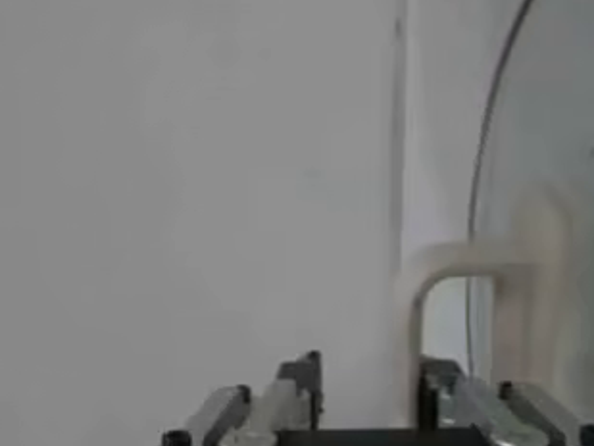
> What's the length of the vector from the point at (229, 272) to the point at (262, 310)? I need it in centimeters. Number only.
4.2
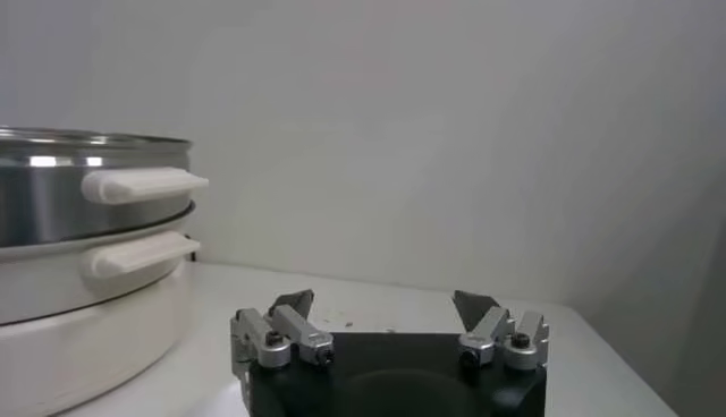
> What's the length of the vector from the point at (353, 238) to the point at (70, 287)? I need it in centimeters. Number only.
39.6
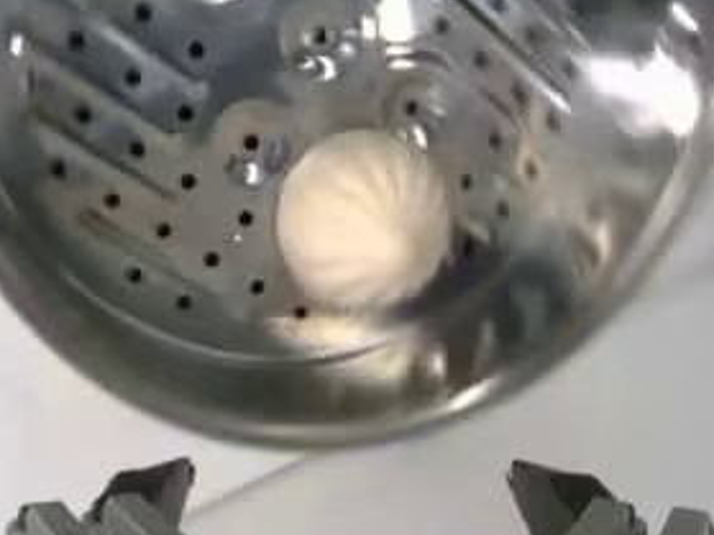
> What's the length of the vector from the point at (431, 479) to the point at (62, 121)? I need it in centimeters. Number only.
37.8
